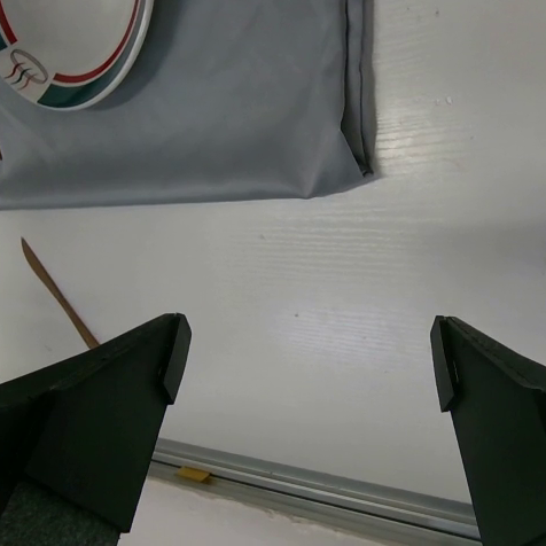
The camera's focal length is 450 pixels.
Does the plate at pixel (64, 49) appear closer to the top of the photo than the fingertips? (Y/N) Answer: Y.
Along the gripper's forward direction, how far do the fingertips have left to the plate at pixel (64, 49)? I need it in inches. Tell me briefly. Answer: 10.6 inches ahead.
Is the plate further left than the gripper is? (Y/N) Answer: Y
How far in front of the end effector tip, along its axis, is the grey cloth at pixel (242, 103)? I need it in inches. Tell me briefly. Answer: Roughly 7.7 inches ahead of the tips.
